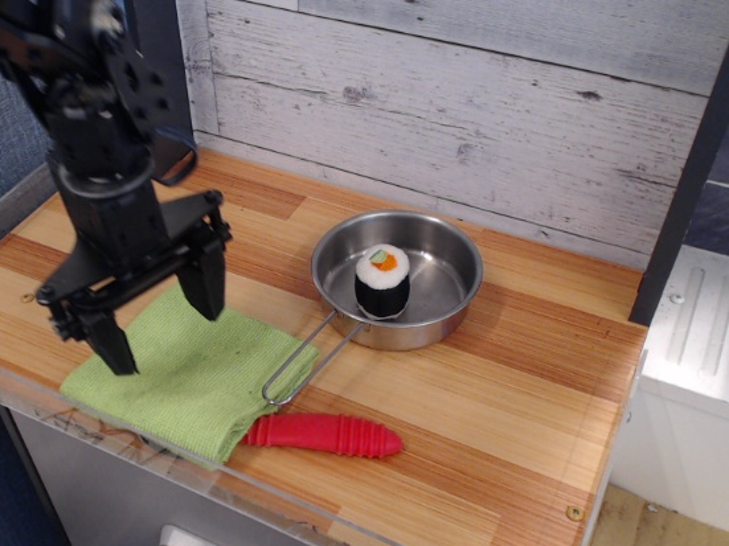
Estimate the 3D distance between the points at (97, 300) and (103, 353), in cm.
2.6
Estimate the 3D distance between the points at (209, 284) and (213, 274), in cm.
0.6
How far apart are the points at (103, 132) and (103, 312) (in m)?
0.090
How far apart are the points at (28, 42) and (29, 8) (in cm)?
1.0
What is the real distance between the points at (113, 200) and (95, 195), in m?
0.007
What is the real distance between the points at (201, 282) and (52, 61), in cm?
15.8
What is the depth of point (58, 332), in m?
0.375
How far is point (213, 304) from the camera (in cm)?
42.5
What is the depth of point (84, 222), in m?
0.375
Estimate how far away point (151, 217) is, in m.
0.367
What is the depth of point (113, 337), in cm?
38.6
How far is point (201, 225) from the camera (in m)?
0.403
